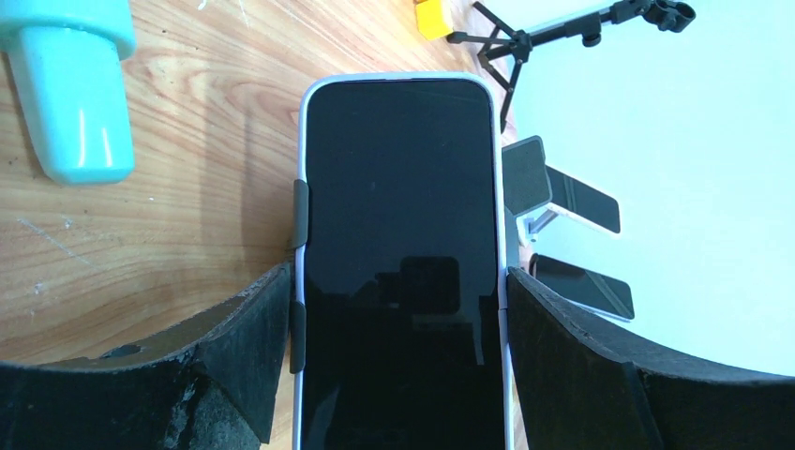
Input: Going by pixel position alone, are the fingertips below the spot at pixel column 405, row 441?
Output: No.
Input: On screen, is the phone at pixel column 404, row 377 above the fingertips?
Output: No.
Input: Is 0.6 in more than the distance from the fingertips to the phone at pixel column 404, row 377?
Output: No.
